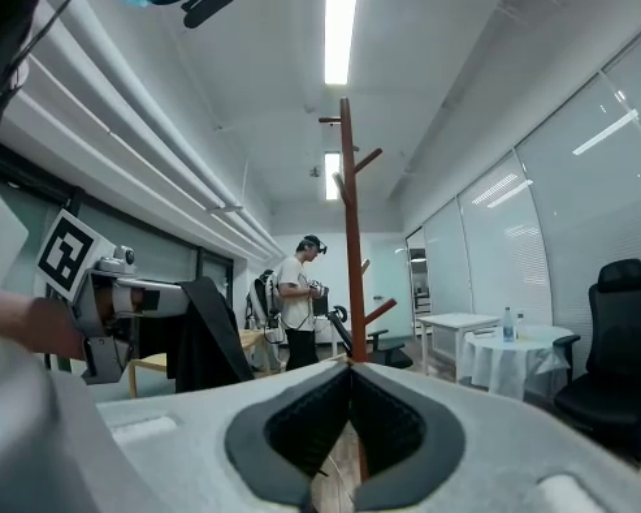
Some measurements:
How far is the surface at (384, 128) from me, looking through this camera?
255 centimetres.

Estimate depth: the surface at (473, 250).
205 centimetres.

Compute the depth of the surface at (385, 164) in camera coordinates.
342 centimetres.

From the camera's point of view, is the surface at (433, 293) or the surface at (369, 284) farther away?
The surface at (369, 284).

From where this photo was taken, how far away is the surface at (312, 268)?
434 centimetres.

